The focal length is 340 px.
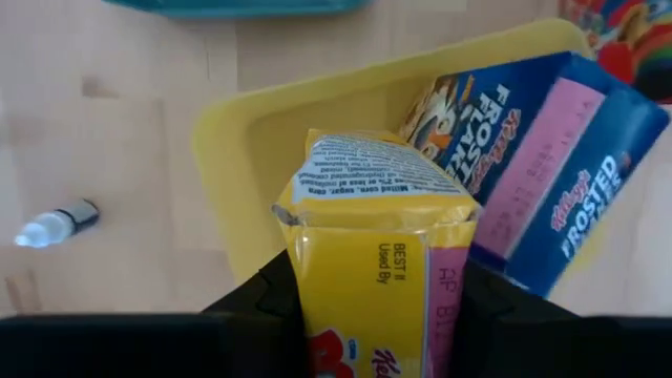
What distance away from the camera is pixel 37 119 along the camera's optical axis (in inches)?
8.24

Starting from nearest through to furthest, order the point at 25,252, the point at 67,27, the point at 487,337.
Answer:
the point at 487,337 → the point at 67,27 → the point at 25,252

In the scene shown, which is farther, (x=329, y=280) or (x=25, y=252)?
(x=25, y=252)

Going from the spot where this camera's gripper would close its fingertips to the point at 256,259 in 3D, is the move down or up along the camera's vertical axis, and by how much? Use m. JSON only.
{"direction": "down", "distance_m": 0.031}

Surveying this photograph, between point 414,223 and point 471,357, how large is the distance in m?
0.030

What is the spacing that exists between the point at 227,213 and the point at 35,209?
124 millimetres

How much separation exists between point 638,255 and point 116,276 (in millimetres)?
378

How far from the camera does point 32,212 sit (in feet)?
0.726

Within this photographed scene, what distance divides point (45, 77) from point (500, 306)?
265 millimetres

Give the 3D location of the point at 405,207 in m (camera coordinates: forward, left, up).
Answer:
(0.062, -0.013, -0.004)

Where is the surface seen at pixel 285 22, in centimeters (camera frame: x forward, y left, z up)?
(20.6, 3.0, 10.0)

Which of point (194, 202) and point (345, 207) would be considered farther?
point (194, 202)

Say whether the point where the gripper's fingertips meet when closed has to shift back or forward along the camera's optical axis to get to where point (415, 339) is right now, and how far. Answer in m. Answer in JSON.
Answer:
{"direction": "back", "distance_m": 0.044}

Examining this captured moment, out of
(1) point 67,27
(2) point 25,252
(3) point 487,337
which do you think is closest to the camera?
(3) point 487,337

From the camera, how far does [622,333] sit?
35 mm

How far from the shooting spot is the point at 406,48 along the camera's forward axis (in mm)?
213

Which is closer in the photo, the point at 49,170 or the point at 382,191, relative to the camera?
the point at 382,191

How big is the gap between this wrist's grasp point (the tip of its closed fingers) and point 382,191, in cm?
4.7

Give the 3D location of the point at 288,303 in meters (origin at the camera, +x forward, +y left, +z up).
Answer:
(0.062, 0.008, -0.021)

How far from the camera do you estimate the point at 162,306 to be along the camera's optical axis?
0.788 feet

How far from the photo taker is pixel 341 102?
0.217 meters

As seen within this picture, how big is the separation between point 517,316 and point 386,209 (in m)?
0.029

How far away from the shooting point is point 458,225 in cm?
6.1

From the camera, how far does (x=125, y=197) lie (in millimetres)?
223

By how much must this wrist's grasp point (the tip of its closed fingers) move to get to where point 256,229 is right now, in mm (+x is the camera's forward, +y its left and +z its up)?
(123, 64, -10)

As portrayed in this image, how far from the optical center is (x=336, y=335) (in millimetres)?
65

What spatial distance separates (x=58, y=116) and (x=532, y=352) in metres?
0.266
